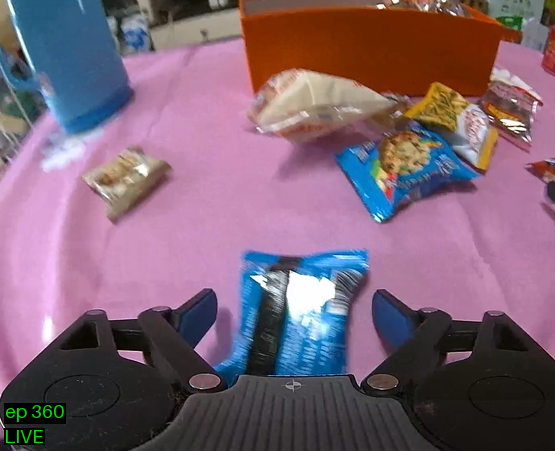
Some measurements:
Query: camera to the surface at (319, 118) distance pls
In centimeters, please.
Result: 20.0cm
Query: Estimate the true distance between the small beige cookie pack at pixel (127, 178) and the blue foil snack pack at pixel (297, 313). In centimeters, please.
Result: 17.9cm
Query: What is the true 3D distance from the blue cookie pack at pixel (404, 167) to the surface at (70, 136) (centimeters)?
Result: 41.9cm
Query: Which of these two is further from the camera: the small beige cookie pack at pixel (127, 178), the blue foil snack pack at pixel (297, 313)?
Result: the small beige cookie pack
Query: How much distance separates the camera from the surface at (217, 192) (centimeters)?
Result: 22.8cm
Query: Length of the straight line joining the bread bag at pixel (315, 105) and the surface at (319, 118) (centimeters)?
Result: 1.0cm
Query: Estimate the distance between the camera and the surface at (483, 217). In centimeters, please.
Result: 18.3cm
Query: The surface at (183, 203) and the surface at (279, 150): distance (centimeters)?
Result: 9.1cm
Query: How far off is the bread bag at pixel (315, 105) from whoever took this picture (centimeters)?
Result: 19.5cm
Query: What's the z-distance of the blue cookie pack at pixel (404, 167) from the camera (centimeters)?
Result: 18.9cm
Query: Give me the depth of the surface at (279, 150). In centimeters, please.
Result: 25.0cm
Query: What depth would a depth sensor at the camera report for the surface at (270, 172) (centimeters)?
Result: 23.4cm
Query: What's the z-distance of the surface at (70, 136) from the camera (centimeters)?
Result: 34.3cm
